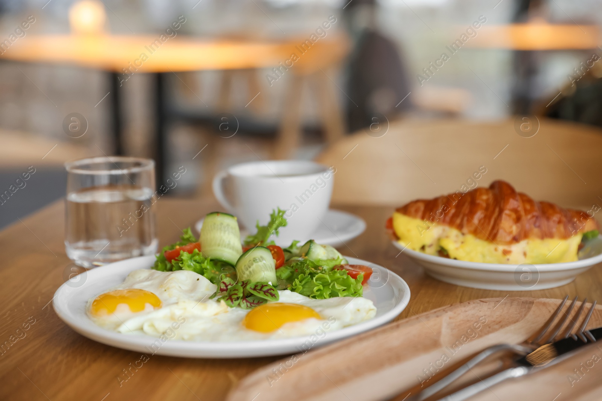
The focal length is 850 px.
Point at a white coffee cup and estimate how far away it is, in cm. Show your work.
Location: (277, 193)
Endpoints: (213, 188), (330, 200)
Apparent size = sqrt((330 - 213)^2 + (200 - 188)^2) = 118 px
Real size ≈ 11.0 cm
Depth = focal length * real size / apparent size = 850 * 11.0 / 118 = 79.2 cm
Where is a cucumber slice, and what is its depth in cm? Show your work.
Location: (221, 237)
Endpoints: (213, 212), (230, 264)
Apparent size = sqrt((230 - 213)^2 + (264 - 212)^2) = 55 px
Real size ≈ 4.3 cm
Depth = focal length * real size / apparent size = 850 * 4.3 / 55 = 66.5 cm
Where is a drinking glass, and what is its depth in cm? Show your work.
Location: (110, 209)
Endpoints: (100, 264), (119, 156)
Apparent size = sqrt((119 - 100)^2 + (264 - 156)^2) = 110 px
Real size ≈ 9.6 cm
Depth = focal length * real size / apparent size = 850 * 9.6 / 110 = 74.2 cm
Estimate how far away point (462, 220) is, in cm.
70.3
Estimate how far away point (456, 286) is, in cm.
69.6
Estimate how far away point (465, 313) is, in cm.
57.6
